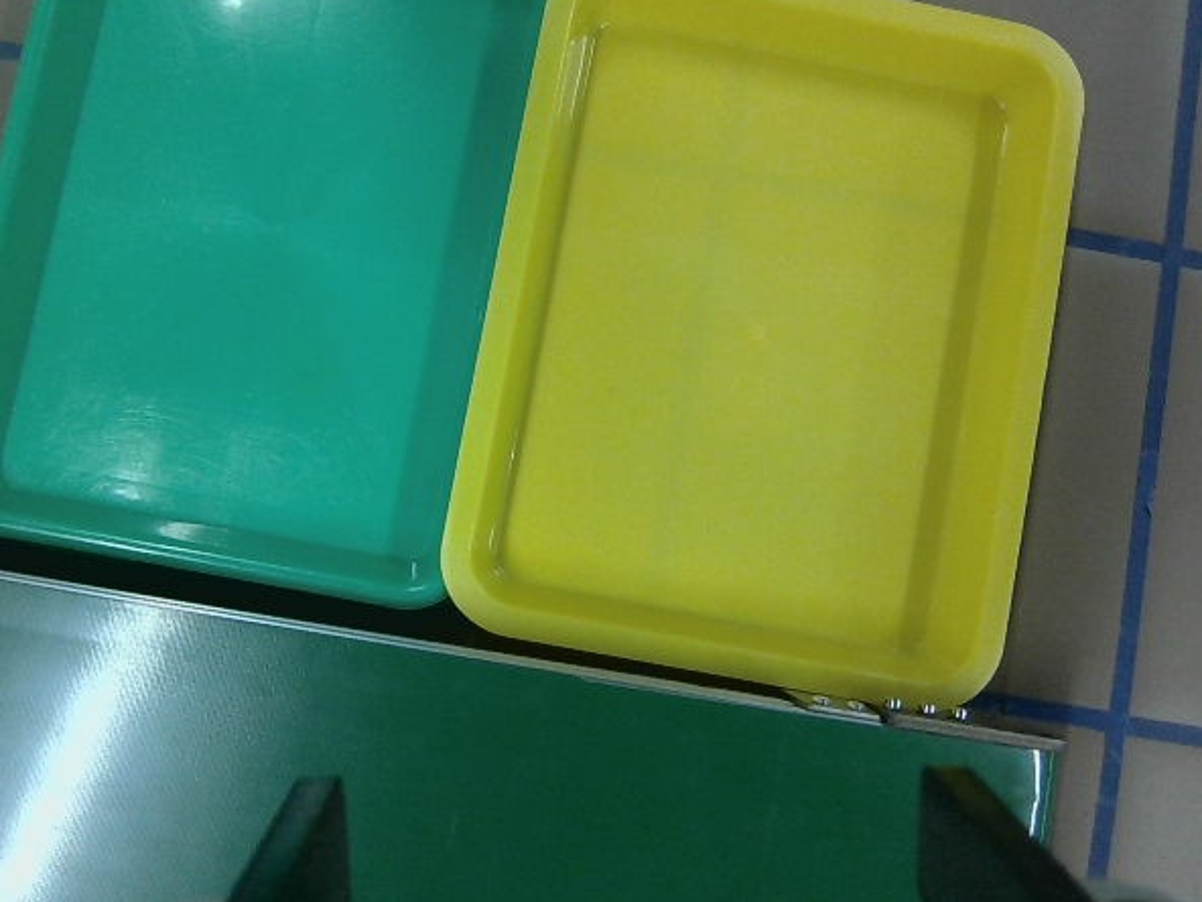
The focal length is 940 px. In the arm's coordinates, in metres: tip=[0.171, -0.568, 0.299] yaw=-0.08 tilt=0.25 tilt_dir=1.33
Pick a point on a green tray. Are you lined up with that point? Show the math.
Green tray: at (230, 285)
Where the gripper would land: (567, 666)
Offset right in the image ≈ -0.158 m
Offset up in the image ≈ 0.182 m
Image right, in the arm's axes = (cos(yaw), sin(yaw)) = (cos(-0.08), sin(-0.08)) = (0.997, -0.080)
Image up, in the arm's axes = (-sin(yaw), cos(yaw)) = (0.080, 0.997)
Move = offset right × image right + offset up × image up = -0.158 × (0.997, -0.080) + 0.182 × (0.080, 0.997) = (-0.143, 0.194) m
Goal = tip + move = (0.171, -0.568) + (-0.143, 0.194) = (0.028, -0.374) m
Distance to move = √((-0.143)² + 0.194²) = 0.241 m
Lined up (within 0.02 m)? 0.241 ≥ 0.02, so no
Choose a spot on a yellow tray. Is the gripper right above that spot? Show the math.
Yellow tray: at (748, 441)
Where the gripper would land: (567, 666)
Offset right in the image ≈ 0.093 m
Offset up in the image ≈ 0.101 m
Image right, in the arm's axes = (cos(yaw), sin(yaw)) = (cos(-0.08), sin(-0.08)) = (0.997, -0.080)
Image up, in the arm's axes = (-sin(yaw), cos(yaw)) = (0.080, 0.997)
Move = offset right × image right + offset up × image up = 0.093 × (0.997, -0.080) + 0.101 × (0.080, 0.997) = (0.101, 0.093) m
Goal = tip + move = (0.171, -0.568) + (0.101, 0.093) = (0.272, -0.475) m
Distance to move = √(0.101² + 0.093²) = 0.137 m
Lined up (within 0.02 m)? 0.137 ≥ 0.02, so no
